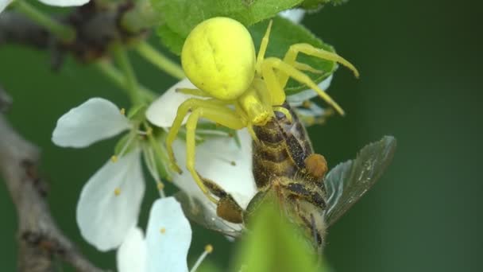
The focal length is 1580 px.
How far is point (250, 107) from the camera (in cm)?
13.8
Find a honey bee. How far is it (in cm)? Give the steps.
Position in the image: (295, 181)
Edge pixels: (184, 205), (391, 159)
Size in the image = √((391 - 184)² + (205 - 159)²) = 212 px
True size ≈ 1.8 cm
Distance from the camera = focal length · true size / size in the image = 1580 · 1.8 / 212 = 13.4 cm
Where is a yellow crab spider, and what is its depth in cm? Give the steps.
Position in the image: (237, 83)
Edge pixels: (168, 134), (309, 44)
Size in the image = √((309 - 168)² + (134 - 44)²) = 167 px
True size ≈ 1.4 cm
Distance from the camera = focal length · true size / size in the image = 1580 · 1.4 / 167 = 13.2 cm
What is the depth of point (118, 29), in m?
0.165
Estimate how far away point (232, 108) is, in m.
0.142
